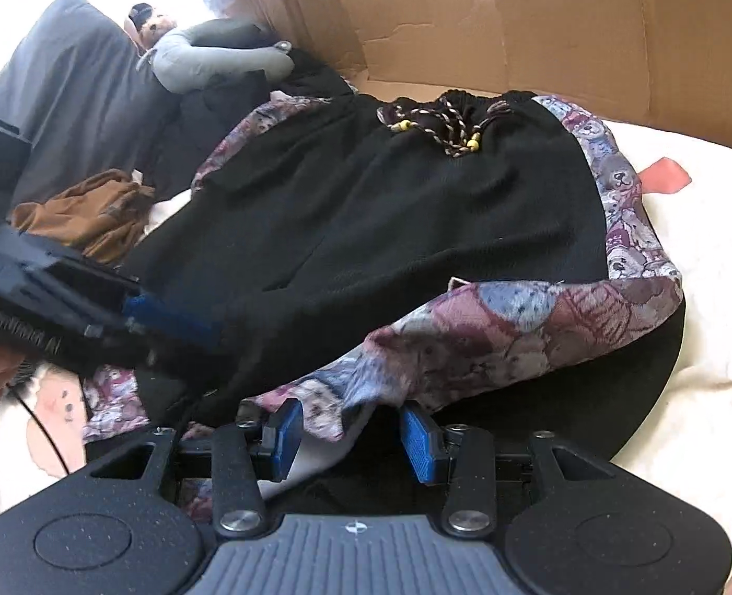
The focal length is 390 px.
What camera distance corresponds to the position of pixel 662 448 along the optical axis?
0.158 meters

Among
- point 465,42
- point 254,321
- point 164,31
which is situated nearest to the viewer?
point 254,321

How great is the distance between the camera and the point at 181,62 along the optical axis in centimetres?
52.5

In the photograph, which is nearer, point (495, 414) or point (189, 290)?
point (495, 414)

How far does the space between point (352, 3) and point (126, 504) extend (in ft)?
2.442

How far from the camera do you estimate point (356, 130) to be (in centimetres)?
43.1

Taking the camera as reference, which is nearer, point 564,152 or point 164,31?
point 564,152

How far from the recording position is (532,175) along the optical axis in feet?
1.015

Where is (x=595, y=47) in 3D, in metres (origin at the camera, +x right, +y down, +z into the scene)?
(0.277, -0.305, 0.334)

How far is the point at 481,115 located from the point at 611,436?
0.343 meters

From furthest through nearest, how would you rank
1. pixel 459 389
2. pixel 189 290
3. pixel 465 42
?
pixel 465 42, pixel 189 290, pixel 459 389

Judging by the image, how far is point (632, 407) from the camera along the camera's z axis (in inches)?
6.67

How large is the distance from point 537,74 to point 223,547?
0.578m

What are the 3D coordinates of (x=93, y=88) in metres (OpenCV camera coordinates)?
(-0.513, -0.405, 0.521)

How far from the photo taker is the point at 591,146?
28.6 centimetres

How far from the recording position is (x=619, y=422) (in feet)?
0.552

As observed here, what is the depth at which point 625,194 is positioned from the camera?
0.824 ft

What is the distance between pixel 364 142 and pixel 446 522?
0.408 m

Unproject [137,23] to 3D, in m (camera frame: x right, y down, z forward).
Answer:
(-0.490, -0.603, 0.571)

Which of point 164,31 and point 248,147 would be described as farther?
point 164,31

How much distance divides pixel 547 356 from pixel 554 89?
17.58 inches

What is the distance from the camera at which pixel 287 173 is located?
43.0 cm

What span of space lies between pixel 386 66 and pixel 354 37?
0.292ft
